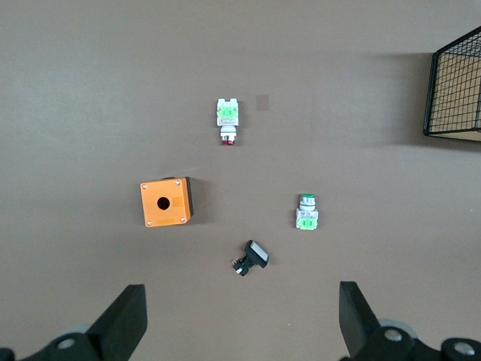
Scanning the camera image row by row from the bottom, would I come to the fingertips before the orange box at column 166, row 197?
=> Yes
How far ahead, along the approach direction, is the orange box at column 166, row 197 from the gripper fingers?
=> 39.6 cm
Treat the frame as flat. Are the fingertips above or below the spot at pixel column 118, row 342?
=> Above
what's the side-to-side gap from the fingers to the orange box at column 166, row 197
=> Left: 16.1 cm
